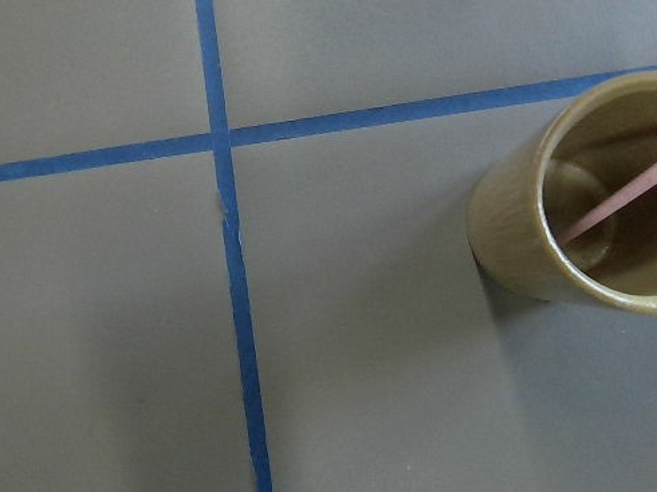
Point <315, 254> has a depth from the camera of 34.5 cm.
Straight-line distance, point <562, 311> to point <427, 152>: 11.4 cm.
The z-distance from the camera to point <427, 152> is 34.4 cm.
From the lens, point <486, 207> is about 28.9 cm away.
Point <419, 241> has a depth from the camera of 34.3 cm.
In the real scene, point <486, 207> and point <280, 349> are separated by 13.7 cm, point to point.
